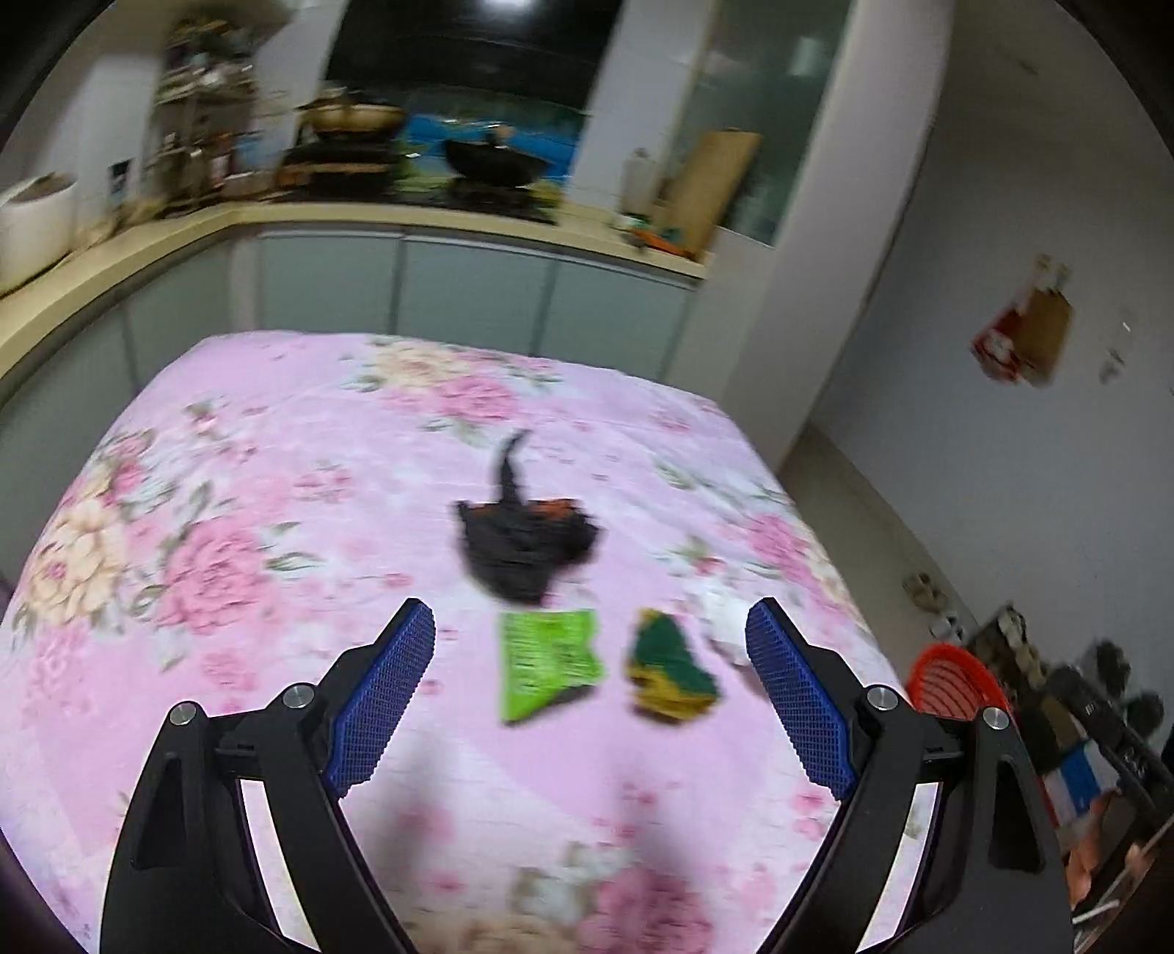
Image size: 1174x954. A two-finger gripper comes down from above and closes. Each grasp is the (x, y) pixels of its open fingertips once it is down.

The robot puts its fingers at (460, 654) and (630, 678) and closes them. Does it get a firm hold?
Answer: No

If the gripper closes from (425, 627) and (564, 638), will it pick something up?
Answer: No

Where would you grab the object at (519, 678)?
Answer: [[476, 643], [612, 644]]

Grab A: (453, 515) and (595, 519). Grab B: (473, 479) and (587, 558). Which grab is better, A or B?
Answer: B

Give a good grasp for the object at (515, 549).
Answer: [[473, 484], [575, 569]]

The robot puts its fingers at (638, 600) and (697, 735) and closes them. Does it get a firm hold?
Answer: Yes

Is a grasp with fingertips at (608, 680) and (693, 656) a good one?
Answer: Yes

